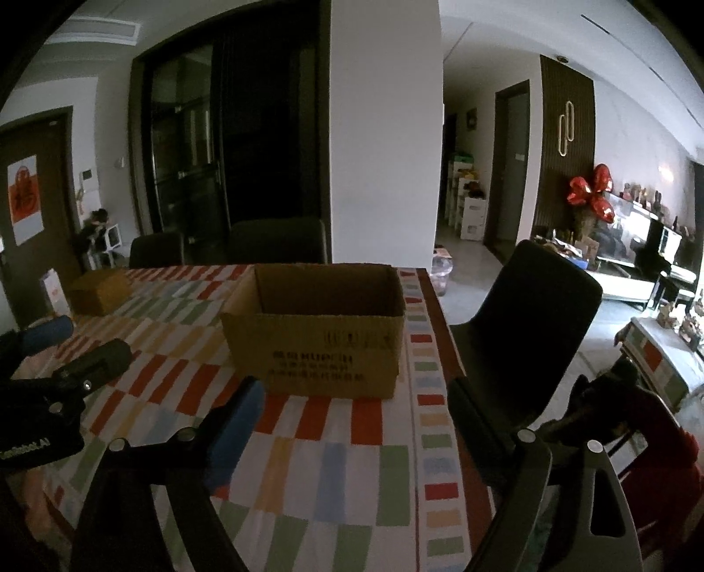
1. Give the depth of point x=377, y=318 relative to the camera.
11.8 in or so.
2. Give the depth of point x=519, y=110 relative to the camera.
80.1 in or so.
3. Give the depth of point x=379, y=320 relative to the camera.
11.8 in or so.
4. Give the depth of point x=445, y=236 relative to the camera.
140.3 in or so.
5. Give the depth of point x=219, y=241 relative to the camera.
68.3 in or so.
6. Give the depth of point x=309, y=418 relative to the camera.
13.9 in or so.
